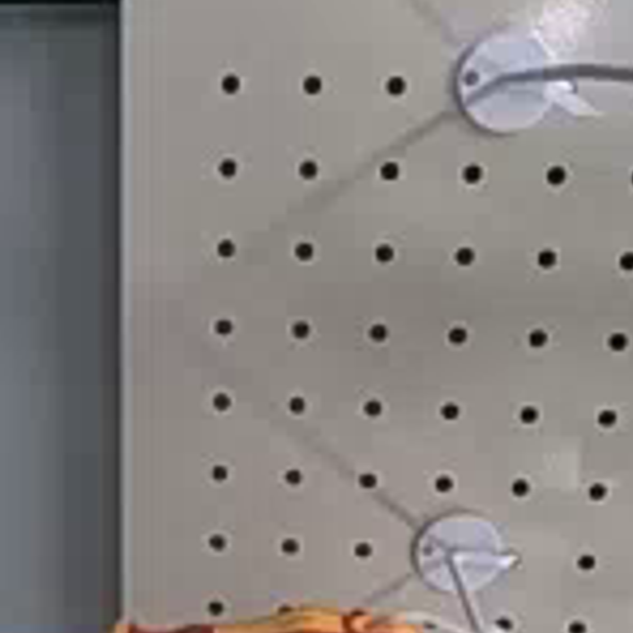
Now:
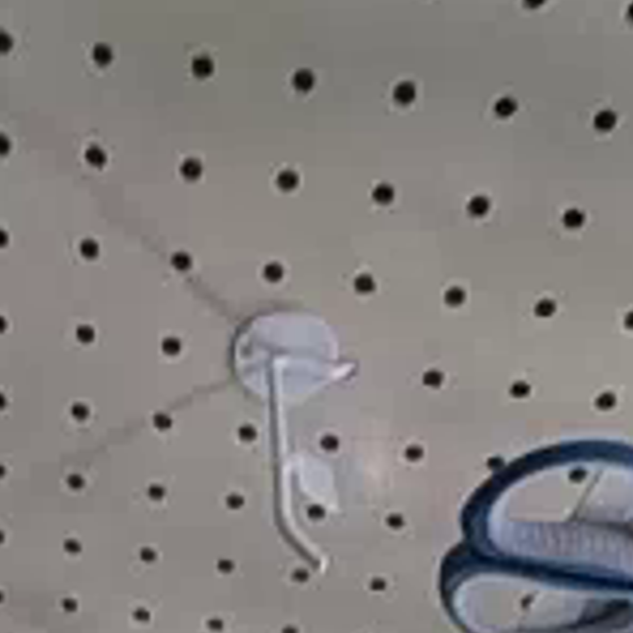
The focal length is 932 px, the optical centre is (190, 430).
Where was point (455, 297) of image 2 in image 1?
[598, 492]
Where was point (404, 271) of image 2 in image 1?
[552, 475]
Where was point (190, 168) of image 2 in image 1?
[372, 408]
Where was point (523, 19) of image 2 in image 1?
[623, 279]
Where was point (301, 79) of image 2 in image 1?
[456, 334]
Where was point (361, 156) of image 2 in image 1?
[508, 387]
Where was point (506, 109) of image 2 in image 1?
[619, 343]
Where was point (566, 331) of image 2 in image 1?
out of view
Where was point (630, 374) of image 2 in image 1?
out of view
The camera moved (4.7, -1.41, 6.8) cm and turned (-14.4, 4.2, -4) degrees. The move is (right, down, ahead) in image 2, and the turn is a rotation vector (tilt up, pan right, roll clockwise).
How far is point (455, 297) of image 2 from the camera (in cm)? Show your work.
Match in image 1: (598, 492)
Lens distortion: small
Corrected for the turn = (598, 492) rotated by (14.4, -4.2, 4) degrees = (526, 283)
Disparity in x = 526 - 455 = 71 px
Pixels from centre = 526 - 190 = 336 px
Depth = (focal length · move right - pixels from centre · move ahead) / disparity = (932 · 4.7 - 336 · 6.8) / 71 = (4380.4 - 2284.8) / 71 = 2095.6 / 71 = 29.5 cm
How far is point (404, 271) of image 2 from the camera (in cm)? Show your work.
Match in image 1: (552, 475)
Lens distortion: small
Corrected for the turn = (552, 475) rotated by (14.4, -4.2, 4) degrees = (485, 263)
Disparity in x = 485 - 404 = 81 px
Pixels from centre = 485 - 190 = 295 px
Depth = (focal length · move right - pixels from centre · move ahead) / disparity = (932 · 4.7 - 295 · 6.8) / 81 = (4380.4 - 2006) / 81 = 2374.4 / 81 = 29.3 cm
